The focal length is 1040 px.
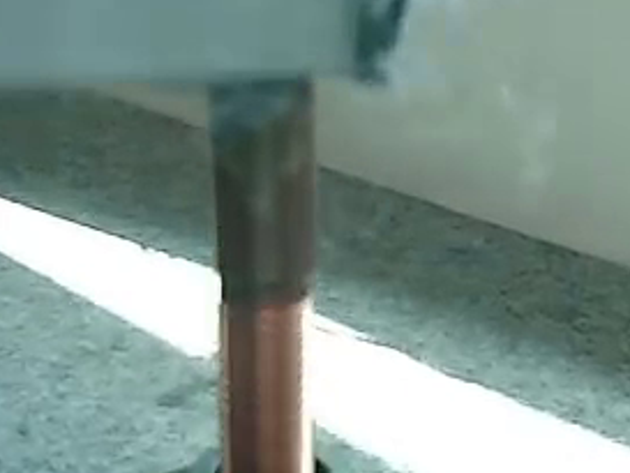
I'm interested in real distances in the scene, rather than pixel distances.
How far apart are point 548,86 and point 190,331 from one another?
0.688 feet

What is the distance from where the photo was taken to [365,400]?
1.266 feet

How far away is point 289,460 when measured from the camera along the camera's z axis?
109 mm

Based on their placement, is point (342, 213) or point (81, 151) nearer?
point (342, 213)

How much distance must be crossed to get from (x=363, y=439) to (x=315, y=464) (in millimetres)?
247

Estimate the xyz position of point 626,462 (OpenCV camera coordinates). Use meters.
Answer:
(0.109, 0.079, 0.358)

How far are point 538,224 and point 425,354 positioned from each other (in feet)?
0.450

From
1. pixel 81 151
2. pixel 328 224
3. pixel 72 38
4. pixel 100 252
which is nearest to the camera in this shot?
pixel 72 38

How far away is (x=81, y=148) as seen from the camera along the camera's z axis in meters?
0.605

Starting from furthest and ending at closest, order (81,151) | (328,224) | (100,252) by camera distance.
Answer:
(81,151) → (328,224) → (100,252)

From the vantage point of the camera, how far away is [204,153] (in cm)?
60.9

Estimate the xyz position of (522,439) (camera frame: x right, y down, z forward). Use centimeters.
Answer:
(7.4, 7.2, 36.7)

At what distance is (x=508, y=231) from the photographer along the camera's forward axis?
0.528m

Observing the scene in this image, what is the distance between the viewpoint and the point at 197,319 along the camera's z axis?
43.6 centimetres

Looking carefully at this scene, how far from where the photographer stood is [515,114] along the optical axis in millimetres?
515

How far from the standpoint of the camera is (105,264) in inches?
18.79

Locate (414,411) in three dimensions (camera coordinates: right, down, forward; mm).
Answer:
(37, 65, 381)

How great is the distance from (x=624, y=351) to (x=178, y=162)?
0.912 ft

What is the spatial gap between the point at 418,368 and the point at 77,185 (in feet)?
0.783

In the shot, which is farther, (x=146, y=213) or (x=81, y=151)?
(x=81, y=151)

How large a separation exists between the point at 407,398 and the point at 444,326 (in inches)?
2.29

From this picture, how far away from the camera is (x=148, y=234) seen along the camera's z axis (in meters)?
0.508
